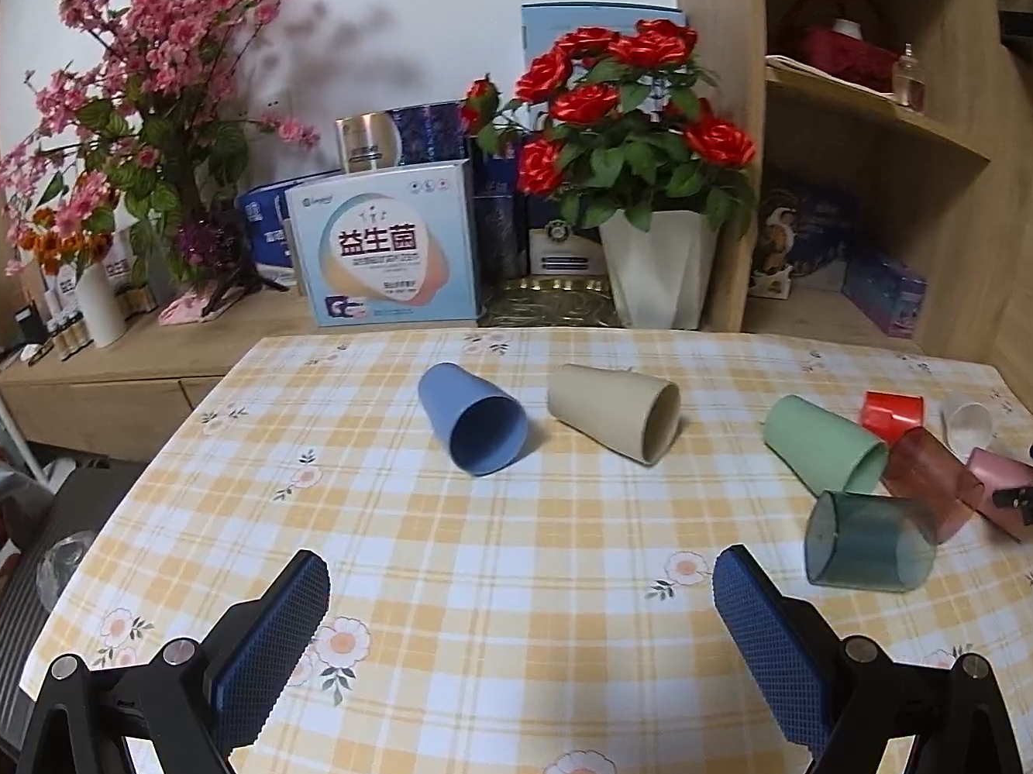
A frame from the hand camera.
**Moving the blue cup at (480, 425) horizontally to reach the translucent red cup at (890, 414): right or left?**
right

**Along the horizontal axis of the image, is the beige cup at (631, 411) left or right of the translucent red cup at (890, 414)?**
left

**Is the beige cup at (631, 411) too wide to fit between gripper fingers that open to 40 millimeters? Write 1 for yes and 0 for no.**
1

